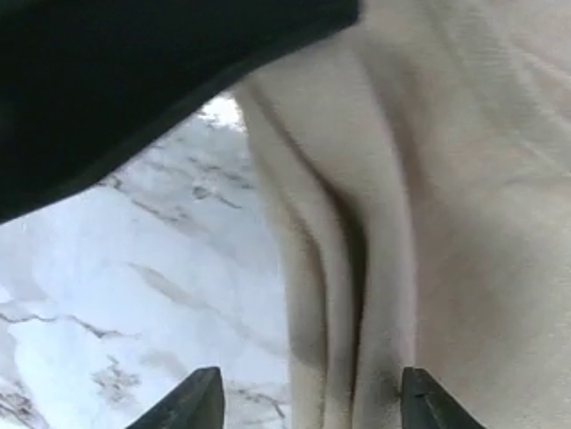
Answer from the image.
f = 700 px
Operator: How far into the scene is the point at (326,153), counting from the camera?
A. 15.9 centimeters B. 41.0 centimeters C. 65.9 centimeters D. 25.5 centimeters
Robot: A
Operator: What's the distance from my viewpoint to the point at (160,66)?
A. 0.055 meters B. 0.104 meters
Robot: B
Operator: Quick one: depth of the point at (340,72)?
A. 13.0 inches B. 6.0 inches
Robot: B
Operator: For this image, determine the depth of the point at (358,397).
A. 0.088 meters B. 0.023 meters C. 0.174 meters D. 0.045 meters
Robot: C
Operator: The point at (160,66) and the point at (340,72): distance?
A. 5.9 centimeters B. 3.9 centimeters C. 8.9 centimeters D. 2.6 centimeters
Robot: A
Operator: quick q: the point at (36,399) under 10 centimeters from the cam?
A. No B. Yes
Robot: A
